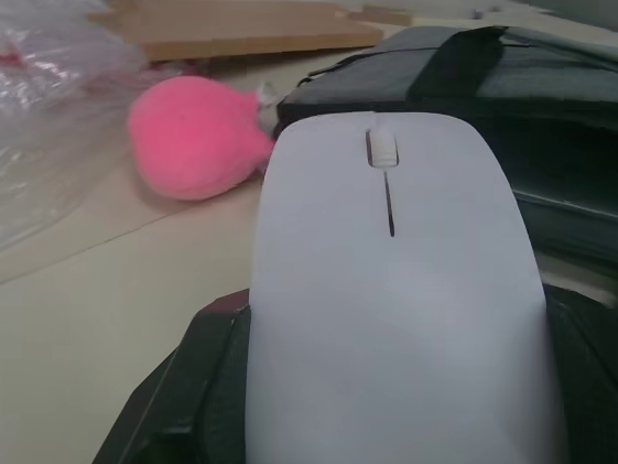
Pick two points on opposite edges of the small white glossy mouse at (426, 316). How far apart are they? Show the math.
Actual size ≈ 5.4 cm
Opposite edges: (252, 316), (544, 316)
Size in pixels = 544 − 252 = 292 px
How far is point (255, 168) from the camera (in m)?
0.26
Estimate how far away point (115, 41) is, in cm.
28.6
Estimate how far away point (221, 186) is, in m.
0.25
